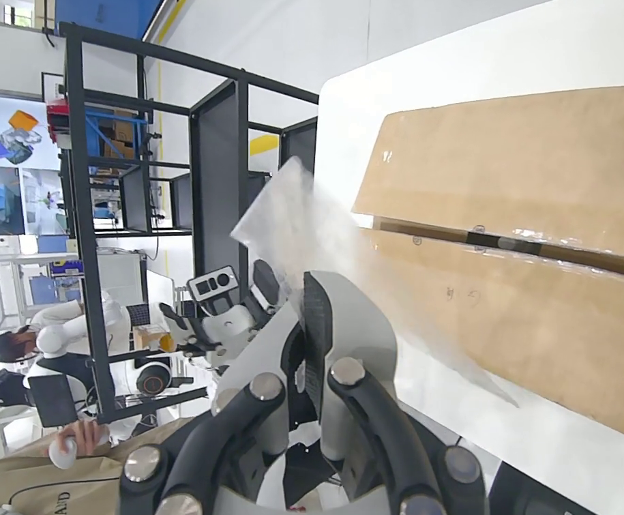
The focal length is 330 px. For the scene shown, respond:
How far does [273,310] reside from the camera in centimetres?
37.5

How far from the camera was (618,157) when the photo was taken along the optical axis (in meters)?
0.207

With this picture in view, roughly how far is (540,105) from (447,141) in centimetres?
8.2

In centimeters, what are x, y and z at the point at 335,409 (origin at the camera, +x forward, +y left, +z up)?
(8.1, -0.6, -3.9)

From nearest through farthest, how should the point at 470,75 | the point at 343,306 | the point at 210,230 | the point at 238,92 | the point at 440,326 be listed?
the point at 343,306
the point at 440,326
the point at 470,75
the point at 238,92
the point at 210,230

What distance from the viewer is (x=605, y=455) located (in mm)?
344

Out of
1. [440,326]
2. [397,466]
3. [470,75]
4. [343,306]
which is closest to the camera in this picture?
[397,466]

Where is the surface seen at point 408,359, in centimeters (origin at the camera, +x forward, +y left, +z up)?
(57.9, -17.5, -18.9)

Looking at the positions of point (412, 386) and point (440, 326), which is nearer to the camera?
point (440, 326)

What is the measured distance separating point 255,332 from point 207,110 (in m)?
0.868

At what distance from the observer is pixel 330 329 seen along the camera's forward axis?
0.098 meters

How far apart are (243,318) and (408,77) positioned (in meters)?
0.485

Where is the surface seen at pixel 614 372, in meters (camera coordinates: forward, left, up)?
(0.215, -0.219, -0.083)

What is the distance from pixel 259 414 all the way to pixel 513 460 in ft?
1.734

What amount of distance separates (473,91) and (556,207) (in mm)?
316

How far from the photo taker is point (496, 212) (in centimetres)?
26.4

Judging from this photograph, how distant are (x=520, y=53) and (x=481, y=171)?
10.26 inches

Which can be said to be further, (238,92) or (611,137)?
(238,92)

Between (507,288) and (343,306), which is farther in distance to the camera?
(507,288)

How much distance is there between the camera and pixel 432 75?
1.712ft

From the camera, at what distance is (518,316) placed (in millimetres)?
266

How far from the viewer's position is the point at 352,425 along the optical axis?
0.078m

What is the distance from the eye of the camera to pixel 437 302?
33.3cm
